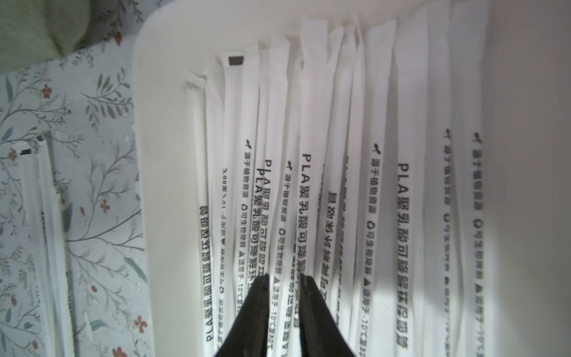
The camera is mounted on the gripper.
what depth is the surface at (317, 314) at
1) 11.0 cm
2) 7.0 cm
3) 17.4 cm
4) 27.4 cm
2
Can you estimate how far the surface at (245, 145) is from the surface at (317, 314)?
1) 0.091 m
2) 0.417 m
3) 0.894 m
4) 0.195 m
1
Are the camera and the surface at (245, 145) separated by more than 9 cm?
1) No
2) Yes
2
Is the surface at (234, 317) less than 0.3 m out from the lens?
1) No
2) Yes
2
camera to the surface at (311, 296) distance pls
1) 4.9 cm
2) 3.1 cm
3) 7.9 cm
3
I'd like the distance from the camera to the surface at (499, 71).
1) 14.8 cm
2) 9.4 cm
2
